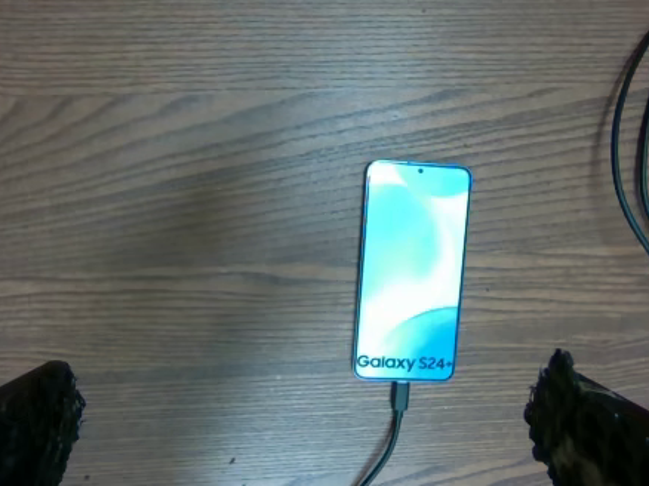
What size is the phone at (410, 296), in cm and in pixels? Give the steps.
True size: about 15.7 cm
Endpoints: (404, 380), (420, 163)
Size in the image = sqrt((420 - 404)^2 + (380 - 163)^2) = 218 px
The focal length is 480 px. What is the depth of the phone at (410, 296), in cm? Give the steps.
Distance = focal length * true size / size in the image = 480 * 15.7 / 218 = 34.6 cm
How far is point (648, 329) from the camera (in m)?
0.372
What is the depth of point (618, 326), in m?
0.370
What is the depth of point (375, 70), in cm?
33.8
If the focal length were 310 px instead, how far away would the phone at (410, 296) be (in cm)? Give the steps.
Distance = focal length * true size / size in the image = 310 * 15.7 / 218 = 22.3 cm
